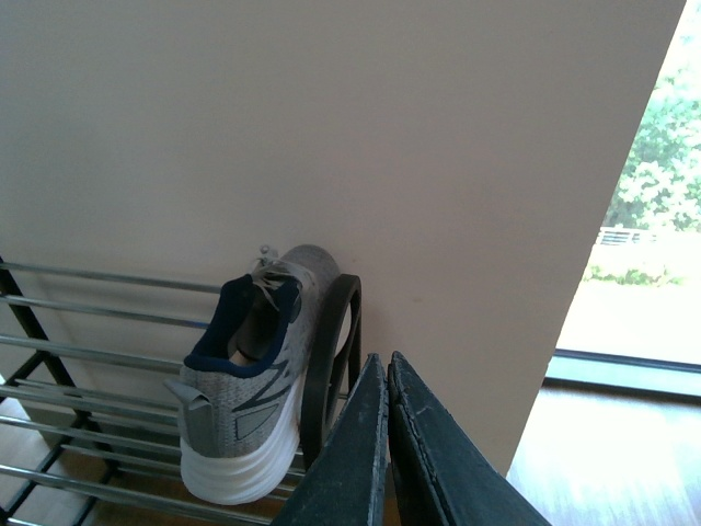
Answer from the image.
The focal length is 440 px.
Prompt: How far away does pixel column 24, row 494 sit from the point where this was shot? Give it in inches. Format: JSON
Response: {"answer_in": 26.6}

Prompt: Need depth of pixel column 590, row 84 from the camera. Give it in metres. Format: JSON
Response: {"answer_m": 0.366}

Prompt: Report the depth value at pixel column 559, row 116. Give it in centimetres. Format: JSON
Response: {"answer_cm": 38.4}

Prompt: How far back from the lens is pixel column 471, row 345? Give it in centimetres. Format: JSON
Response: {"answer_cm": 55.1}

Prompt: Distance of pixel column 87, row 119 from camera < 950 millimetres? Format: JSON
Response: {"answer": true}

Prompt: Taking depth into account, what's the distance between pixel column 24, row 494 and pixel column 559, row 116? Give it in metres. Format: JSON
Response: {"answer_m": 0.898}

